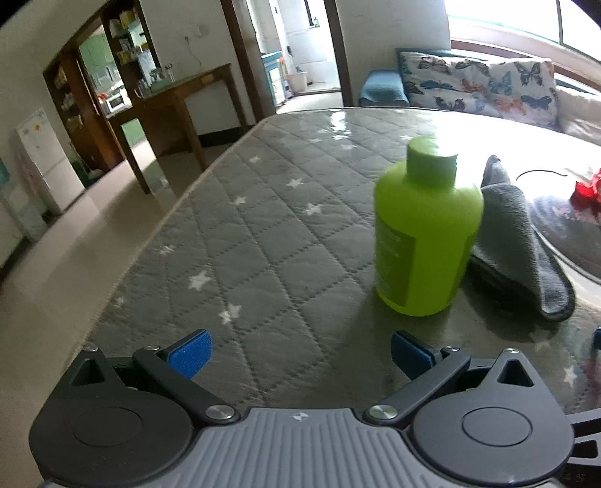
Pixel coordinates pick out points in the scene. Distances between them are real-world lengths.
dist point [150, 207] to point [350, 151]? 205.9 cm
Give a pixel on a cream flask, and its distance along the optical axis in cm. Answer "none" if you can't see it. none
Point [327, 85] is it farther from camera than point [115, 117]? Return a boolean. true
